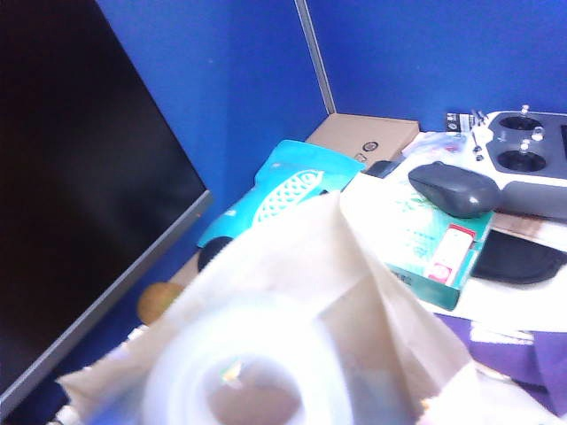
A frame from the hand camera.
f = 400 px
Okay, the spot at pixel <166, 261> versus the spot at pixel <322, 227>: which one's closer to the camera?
It looks like the spot at pixel <322, 227> is nearer.
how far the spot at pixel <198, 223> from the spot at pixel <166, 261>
Just about 2.6 in.
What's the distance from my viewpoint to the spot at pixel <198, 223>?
I'd estimate 22.0 in.
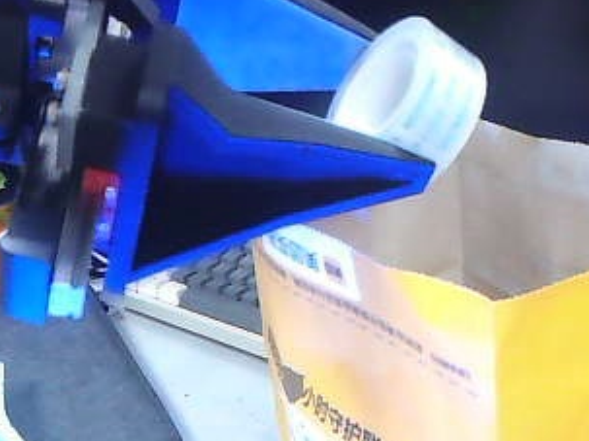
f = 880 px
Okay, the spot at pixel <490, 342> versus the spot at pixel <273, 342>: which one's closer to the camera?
It looks like the spot at pixel <490, 342> is nearer.
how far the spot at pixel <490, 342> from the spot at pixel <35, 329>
Just about 21.7 in.
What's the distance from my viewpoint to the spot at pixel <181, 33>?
I'd estimate 8.0 in.
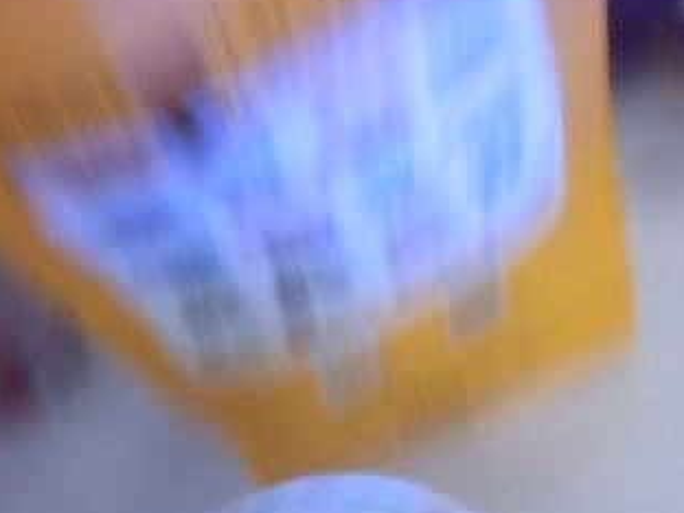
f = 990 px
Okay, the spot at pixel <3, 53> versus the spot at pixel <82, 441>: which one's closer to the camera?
It looks like the spot at pixel <3, 53> is nearer.
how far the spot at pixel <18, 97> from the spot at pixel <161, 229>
Just about 1.8 in.
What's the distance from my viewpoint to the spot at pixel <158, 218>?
I'd estimate 8.3 in.
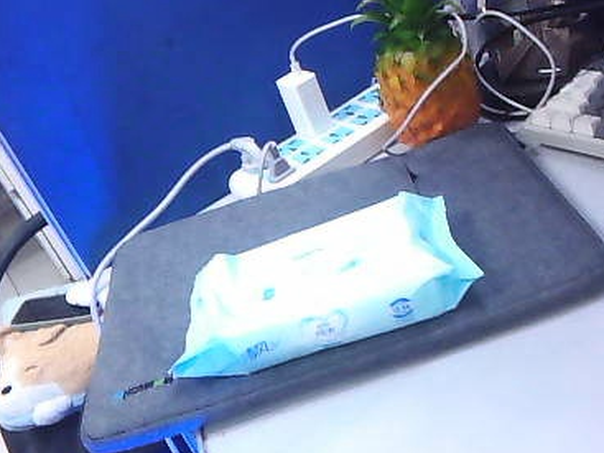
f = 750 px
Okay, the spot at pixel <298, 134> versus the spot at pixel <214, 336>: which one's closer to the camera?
It looks like the spot at pixel <214, 336> is nearer.
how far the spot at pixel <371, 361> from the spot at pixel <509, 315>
Just about 4.0 in.
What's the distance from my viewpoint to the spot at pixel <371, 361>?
I'd estimate 21.4 in.
